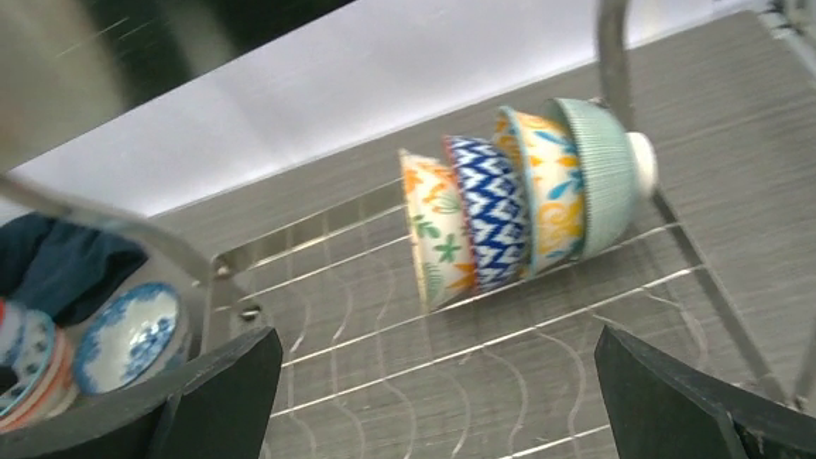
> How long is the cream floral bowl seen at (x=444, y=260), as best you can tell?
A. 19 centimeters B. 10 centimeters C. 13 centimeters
B. 10 centimeters
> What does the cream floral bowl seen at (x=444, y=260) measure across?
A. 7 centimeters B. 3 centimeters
B. 3 centimeters
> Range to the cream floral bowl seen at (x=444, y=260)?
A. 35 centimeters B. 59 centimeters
A. 35 centimeters
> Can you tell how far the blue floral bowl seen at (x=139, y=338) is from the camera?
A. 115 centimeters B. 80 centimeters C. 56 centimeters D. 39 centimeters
C. 56 centimeters
